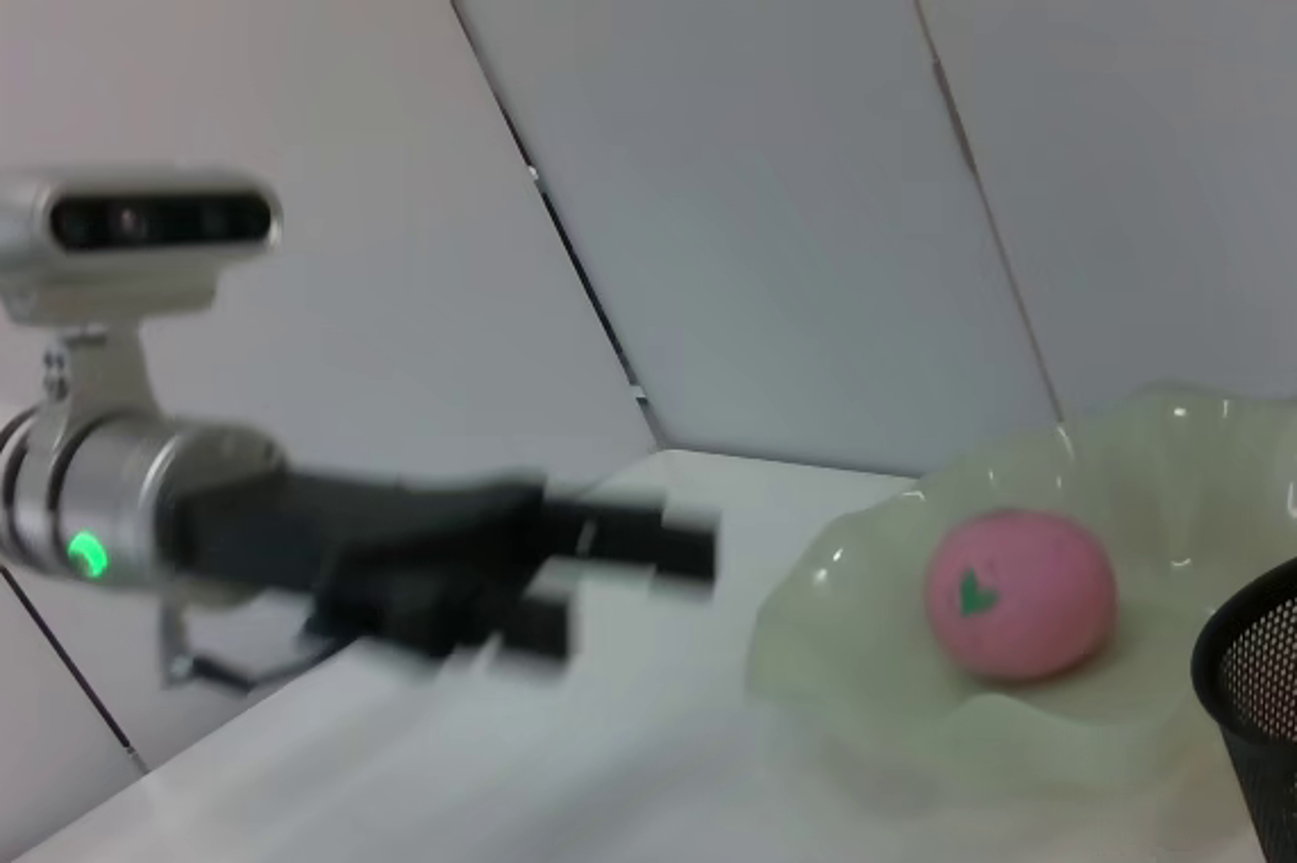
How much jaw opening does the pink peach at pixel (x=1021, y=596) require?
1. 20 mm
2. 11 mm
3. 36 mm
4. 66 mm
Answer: 4.
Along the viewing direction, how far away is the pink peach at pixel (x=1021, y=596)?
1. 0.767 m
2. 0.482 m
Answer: 2.
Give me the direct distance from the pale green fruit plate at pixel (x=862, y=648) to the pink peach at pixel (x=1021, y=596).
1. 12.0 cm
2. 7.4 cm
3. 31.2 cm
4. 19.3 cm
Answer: 2.
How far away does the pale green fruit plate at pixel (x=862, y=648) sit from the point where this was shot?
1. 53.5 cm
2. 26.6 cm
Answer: 1.
